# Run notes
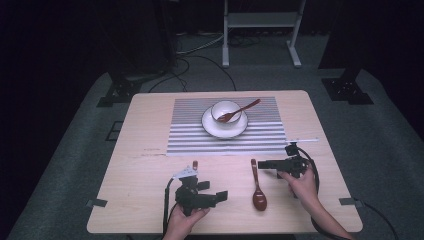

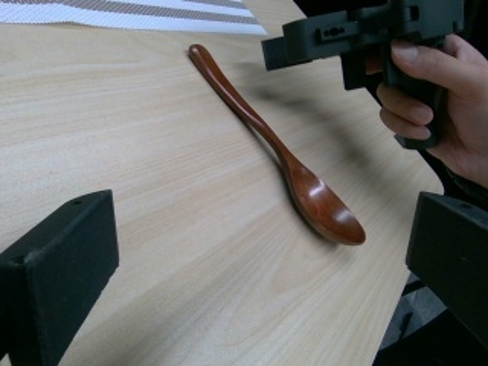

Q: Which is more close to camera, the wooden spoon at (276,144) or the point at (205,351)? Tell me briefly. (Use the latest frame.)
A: The point at (205,351) is closer to the camera.
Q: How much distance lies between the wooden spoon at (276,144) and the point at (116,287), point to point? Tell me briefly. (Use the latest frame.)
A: About 14.0 cm, straight-line.
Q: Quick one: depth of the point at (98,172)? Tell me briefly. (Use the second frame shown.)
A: Somewhere near 14.9 cm.
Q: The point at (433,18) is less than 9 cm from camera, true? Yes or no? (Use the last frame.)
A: no
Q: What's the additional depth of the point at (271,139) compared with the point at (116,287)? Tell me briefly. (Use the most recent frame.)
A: Approximately 10.1 cm.
